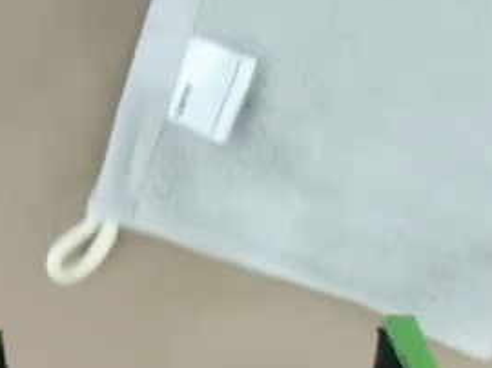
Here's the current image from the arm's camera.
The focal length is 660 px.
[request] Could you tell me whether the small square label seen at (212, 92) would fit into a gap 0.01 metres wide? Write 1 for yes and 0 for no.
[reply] 0
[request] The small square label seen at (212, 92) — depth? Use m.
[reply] Close to 0.235 metres.
